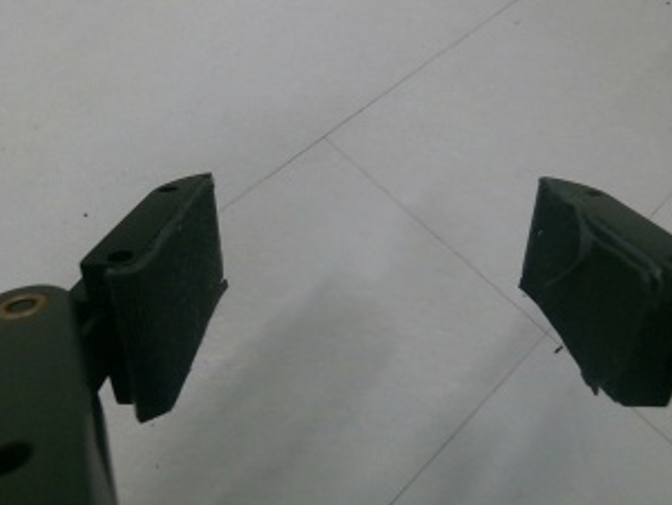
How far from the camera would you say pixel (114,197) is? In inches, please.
The camera is 6.0in from pixel (114,197).
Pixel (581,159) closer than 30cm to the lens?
yes
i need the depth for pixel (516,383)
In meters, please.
Somewhere near 0.126m.
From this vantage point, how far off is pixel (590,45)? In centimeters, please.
The depth is 18.1cm.
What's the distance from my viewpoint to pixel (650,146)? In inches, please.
Roughly 6.3in from the viewpoint.
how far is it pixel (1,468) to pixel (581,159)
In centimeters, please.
Straight line: 16.6cm.
